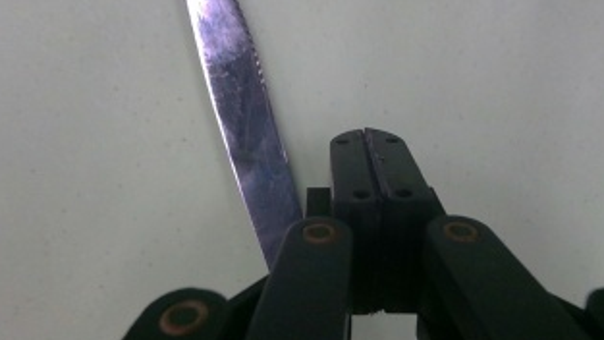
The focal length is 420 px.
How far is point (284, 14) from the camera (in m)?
0.134
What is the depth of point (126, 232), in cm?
11.8
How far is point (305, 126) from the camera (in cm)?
12.9
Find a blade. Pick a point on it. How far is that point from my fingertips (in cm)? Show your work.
Where the fingertips would meet: at (365, 163), depth: about 11.4 cm
Blade: at (228, 58), depth: about 12.7 cm
Forward = object depth - fingertip depth = 12.7 - 11.4 = 1.3 cm
Right of the fingertips: about -4.0 cm
Down from the fingertips: about -3.1 cm
Straight-line distance = sqrt(forward^2 + right^2 + down^2) = sqrt(1.3^2 + (-4.0)^2 + (-3.1)^2) = 5.2 cm
